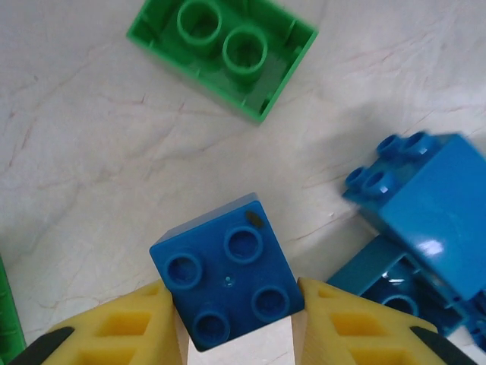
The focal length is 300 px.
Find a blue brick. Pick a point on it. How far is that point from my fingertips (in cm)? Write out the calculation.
Where the fingertips would meet: at (241, 296), depth ≈ 9.3 cm
Blue brick: at (222, 264), depth ≈ 7.6 cm
Ahead = object depth - fingertip depth = 7.6 - 9.3 = -1.7 cm
Right of the fingertips ≈ -0.5 cm
Down from the fingertips ≈ -1.5 cm
Total distance = √(ahead² + right² + down²) = √((-1.7)² + (-0.5)² + (-1.5)²) = 2.3 cm
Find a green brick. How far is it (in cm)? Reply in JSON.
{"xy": [241, 47], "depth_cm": 9.4}
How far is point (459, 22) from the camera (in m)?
0.108
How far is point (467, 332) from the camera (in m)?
0.119
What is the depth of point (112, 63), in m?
0.110
